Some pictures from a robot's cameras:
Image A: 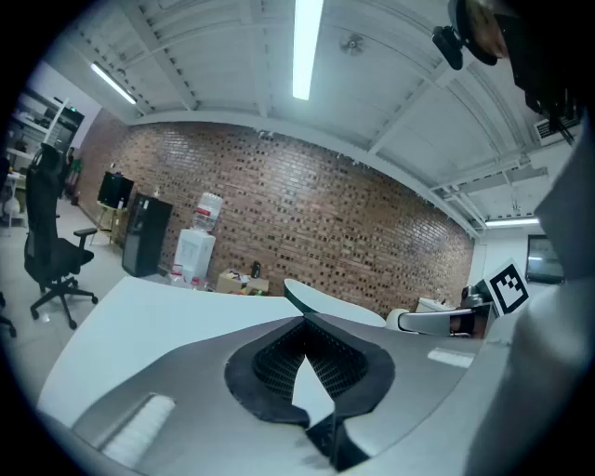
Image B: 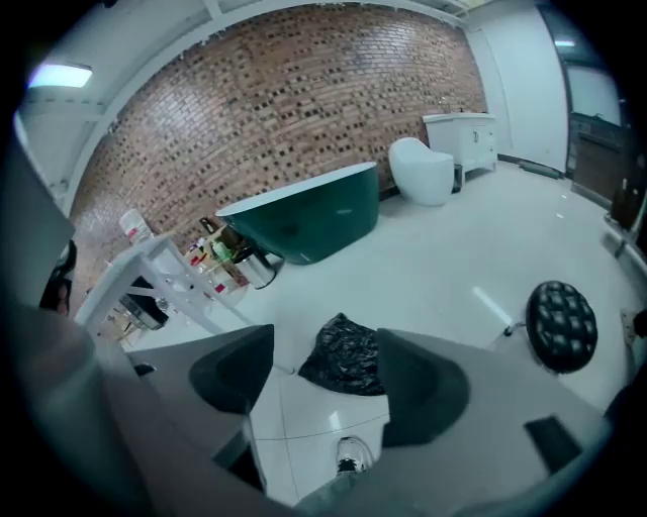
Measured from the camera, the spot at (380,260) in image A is 1.72 meters away.
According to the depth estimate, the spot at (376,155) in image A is 1.72 meters from the camera.
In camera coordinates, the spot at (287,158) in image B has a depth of 1.20 meters.
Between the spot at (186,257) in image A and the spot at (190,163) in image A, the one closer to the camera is the spot at (186,257) in image A.
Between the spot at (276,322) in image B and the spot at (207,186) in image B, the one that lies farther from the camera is the spot at (207,186) in image B.
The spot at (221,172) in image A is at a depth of 1.56 meters.
